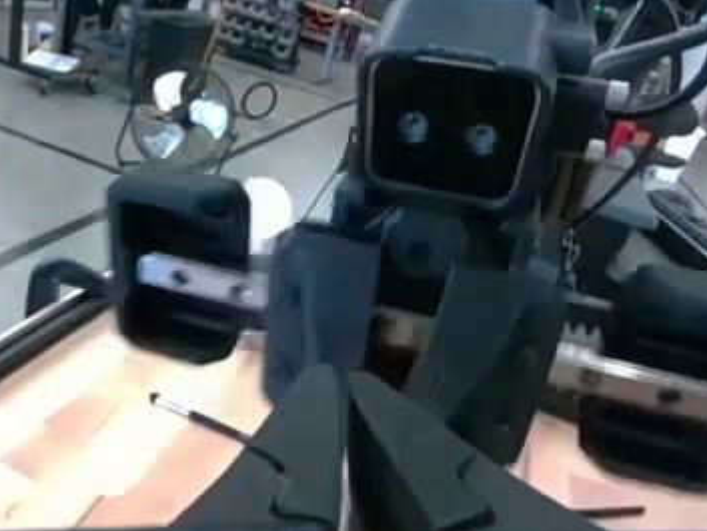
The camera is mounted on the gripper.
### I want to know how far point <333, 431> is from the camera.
8.0 cm.

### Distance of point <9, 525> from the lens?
36.3 cm.

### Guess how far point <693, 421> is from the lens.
17.9 cm.

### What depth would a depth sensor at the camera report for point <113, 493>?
40.8 cm.

